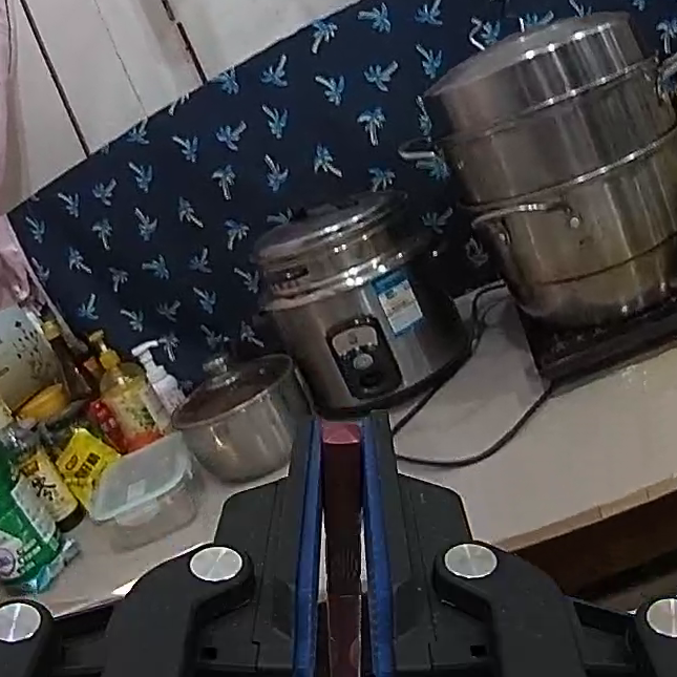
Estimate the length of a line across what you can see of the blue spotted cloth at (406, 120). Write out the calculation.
True size: about 50.0 cm
Edges: (350, 6), (484, 281)
Size in pixels = sqrt((484 - 350)^2 + (281 - 6)^2) = 306 px
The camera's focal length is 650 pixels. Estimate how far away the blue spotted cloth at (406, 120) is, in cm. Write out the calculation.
Distance = focal length * true size / size in pixels = 650 * 50.0 / 306 = 106.2 cm
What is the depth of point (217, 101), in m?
1.032
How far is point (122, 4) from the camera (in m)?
1.117
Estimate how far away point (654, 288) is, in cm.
66.6
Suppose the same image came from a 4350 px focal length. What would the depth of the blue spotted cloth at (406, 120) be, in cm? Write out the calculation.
Distance = focal length * true size / size in pixels = 4350 * 50.0 / 306 = 710.8 cm
